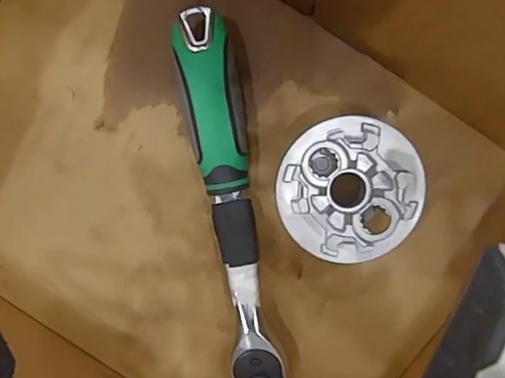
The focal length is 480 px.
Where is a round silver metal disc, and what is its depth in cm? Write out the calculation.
Pixel: (353, 180)
Edge pixels: (276, 190), (425, 190)
Span in the image = 425 - 276 = 149 px
Physical span: about 5.9 cm
Distance from the camera = focal length * physical span / span in the image = 480 * 5.9 / 149 = 19.0 cm
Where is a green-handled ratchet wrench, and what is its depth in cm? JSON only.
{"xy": [202, 41], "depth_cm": 21.7}
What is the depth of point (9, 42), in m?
0.249
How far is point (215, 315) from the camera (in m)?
0.267
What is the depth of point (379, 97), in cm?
23.6
